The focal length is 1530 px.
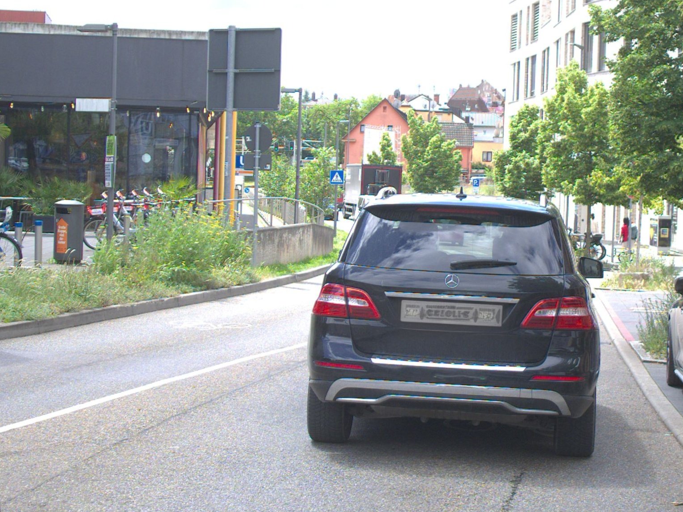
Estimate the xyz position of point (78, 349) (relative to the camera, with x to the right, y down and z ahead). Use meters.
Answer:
(-2.80, 0.98, 16.31)

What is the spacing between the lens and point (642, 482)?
9.42 m

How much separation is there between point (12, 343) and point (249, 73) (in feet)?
59.0

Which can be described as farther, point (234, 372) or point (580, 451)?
point (234, 372)

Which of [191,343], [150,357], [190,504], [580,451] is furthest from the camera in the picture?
[191,343]

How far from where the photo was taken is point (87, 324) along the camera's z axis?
18.9 metres

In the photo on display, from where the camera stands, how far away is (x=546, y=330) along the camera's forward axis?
9269 millimetres

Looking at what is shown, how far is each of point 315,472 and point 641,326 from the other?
1523 cm

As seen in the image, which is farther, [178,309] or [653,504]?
[178,309]

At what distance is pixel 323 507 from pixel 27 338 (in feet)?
31.5

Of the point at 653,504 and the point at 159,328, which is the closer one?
the point at 653,504

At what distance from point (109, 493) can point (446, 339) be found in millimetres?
2221

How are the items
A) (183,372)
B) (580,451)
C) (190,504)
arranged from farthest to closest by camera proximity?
(183,372) → (580,451) → (190,504)

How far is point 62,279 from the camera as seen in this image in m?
21.5

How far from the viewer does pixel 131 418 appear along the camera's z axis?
11279 millimetres

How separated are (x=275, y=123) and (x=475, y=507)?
74.8ft

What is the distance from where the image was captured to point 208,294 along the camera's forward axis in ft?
77.8

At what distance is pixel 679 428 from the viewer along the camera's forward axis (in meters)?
12.2

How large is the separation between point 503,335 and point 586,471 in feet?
3.86

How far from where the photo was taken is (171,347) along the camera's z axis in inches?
660

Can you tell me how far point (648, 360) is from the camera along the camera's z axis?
59.9 ft

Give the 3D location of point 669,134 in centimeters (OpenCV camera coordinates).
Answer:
(401, -148, 1877)

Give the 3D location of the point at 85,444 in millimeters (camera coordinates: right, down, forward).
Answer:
(-1677, 1230, 10071)
